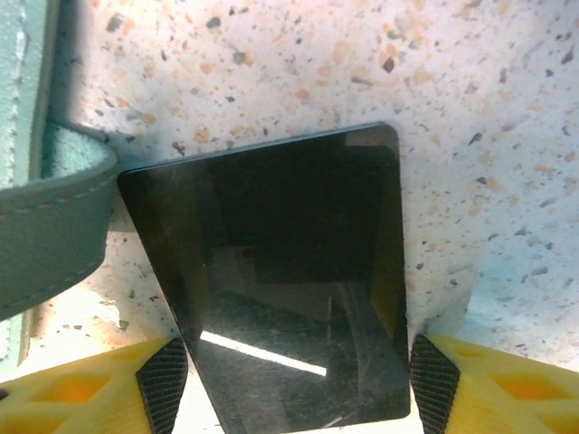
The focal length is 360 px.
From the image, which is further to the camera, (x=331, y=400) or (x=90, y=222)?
(x=331, y=400)

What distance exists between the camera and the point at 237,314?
0.271 ft

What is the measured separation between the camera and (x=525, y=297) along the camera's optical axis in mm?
84

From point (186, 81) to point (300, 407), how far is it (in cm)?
8.6

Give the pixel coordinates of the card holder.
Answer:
[23,99]

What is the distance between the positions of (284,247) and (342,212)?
14mm

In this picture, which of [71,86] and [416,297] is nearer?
[71,86]

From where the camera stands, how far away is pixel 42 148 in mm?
62

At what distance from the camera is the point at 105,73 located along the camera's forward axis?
6.1cm

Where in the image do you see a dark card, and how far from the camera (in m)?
(272, 271), 0.077 m

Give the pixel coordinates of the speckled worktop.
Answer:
(453, 80)

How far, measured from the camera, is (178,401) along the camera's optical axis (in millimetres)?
90

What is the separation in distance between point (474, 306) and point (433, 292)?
0.01 meters

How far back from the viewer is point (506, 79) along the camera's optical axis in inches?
2.43

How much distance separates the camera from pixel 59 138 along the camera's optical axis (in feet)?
0.20

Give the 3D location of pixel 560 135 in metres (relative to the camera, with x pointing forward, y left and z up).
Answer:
(0.066, -0.051, 0.016)

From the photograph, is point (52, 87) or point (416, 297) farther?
point (416, 297)

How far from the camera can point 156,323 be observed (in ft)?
0.28

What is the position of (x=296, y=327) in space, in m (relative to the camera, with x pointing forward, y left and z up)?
(0.084, -0.001, -0.026)
